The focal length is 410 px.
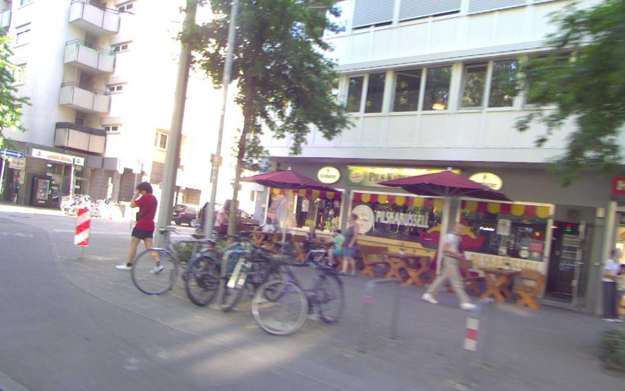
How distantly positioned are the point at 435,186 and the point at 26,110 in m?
28.6

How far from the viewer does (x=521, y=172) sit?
1141 centimetres

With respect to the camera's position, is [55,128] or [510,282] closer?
[510,282]

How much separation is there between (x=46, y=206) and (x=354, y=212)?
23.7m

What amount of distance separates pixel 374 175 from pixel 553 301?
21.2 feet

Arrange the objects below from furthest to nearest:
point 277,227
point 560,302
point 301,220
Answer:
point 301,220 → point 277,227 → point 560,302

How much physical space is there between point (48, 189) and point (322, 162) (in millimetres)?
21536

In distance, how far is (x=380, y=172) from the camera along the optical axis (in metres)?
14.0

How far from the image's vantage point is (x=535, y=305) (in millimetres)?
9515

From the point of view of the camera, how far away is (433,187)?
12037mm

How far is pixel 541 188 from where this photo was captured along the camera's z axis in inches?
436

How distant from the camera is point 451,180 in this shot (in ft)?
32.6

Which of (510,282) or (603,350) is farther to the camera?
(510,282)

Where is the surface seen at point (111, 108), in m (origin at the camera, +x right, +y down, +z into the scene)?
(-13.74, -5.69, 29.36)

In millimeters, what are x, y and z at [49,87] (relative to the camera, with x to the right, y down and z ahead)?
(-17274, -6793, 28494)

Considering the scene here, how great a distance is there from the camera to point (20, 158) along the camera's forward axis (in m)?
23.8

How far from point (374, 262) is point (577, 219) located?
6032 mm

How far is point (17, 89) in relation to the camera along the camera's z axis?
29.9 meters

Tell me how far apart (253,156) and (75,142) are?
22.4 metres

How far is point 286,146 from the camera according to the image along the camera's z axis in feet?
49.8

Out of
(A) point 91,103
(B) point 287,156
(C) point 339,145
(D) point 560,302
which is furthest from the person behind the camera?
(A) point 91,103

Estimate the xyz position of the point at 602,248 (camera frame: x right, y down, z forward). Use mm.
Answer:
(7314, 1281, 10067)

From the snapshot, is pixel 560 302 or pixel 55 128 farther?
pixel 55 128
